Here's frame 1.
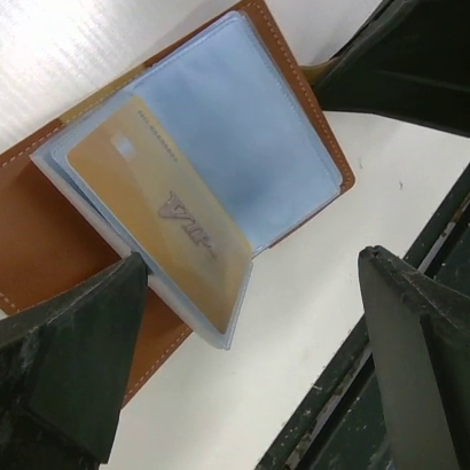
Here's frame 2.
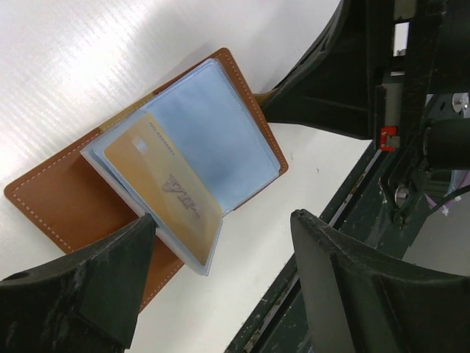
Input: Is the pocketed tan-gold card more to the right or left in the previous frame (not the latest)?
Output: Left
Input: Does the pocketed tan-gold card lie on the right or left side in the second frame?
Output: Left
